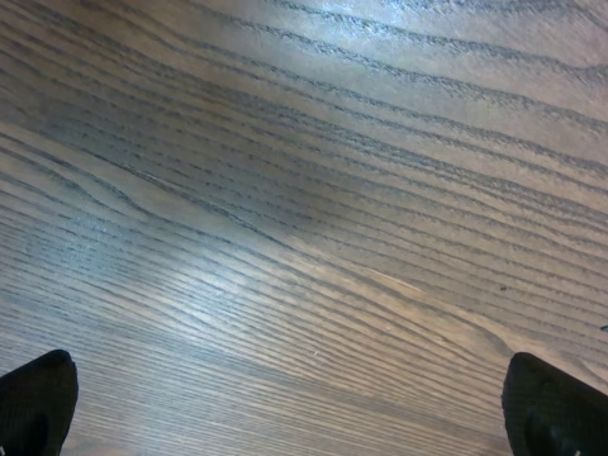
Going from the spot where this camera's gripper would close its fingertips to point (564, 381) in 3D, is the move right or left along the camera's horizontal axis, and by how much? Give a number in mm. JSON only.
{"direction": "right", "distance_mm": 55}

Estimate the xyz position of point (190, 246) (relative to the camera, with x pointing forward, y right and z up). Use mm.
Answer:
(169, -47, -8)

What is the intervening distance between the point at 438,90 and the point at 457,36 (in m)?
0.02

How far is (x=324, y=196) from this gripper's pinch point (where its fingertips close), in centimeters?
8.8

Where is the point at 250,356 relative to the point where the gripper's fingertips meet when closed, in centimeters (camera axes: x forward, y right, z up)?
(10.9, -2.1, -3.0)

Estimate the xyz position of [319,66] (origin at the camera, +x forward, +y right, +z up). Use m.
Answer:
(0.143, 0.005, 0.056)

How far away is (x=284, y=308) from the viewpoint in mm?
192

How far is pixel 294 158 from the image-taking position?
158 millimetres

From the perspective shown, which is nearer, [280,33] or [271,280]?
[280,33]

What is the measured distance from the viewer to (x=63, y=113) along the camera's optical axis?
137mm

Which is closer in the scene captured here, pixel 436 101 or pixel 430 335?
pixel 436 101

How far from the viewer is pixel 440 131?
0.16 m

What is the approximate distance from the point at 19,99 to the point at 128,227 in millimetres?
57

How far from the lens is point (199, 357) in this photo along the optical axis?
0.20 m

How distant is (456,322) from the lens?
0.21 metres

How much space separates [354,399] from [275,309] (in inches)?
3.22

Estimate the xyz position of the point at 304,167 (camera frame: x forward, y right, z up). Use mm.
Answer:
(160, 0, 23)

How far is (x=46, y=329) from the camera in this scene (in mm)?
179

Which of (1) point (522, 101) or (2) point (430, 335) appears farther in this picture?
(2) point (430, 335)

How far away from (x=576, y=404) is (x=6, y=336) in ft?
0.69

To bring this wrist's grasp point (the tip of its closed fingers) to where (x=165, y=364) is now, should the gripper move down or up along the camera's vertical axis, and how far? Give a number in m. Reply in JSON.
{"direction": "down", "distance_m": 0.033}

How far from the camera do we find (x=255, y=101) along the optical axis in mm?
145

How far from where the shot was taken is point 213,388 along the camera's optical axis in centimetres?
21.2

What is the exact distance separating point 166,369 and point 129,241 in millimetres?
74

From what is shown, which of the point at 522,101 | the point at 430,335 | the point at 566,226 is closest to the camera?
the point at 522,101

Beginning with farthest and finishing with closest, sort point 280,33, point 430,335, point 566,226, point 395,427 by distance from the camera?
point 395,427 > point 430,335 > point 566,226 > point 280,33

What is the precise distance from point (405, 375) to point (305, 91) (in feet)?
0.53
